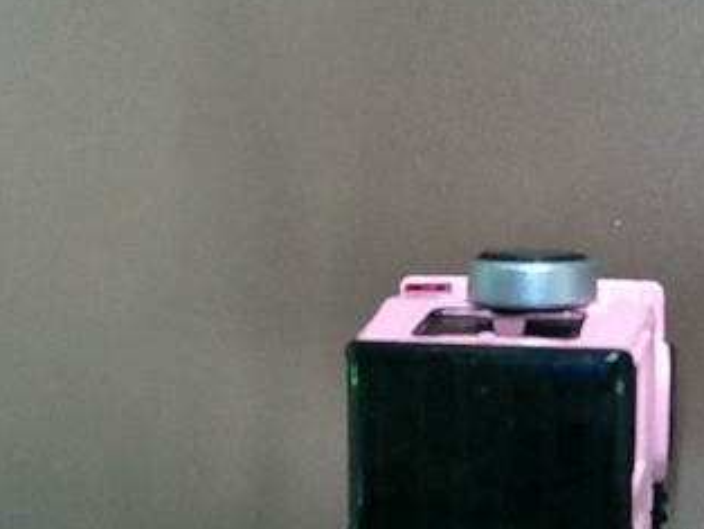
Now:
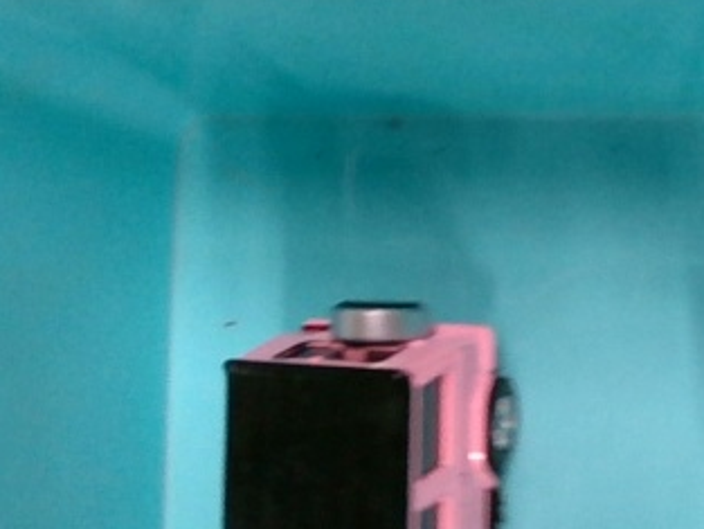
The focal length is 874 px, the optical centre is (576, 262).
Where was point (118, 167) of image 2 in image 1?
out of view
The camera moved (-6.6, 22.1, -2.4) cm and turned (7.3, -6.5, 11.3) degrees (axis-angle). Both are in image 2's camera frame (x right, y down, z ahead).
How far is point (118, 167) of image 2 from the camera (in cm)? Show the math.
In image 1: out of view, so can't triangulate
Depth ~ 22.2 cm
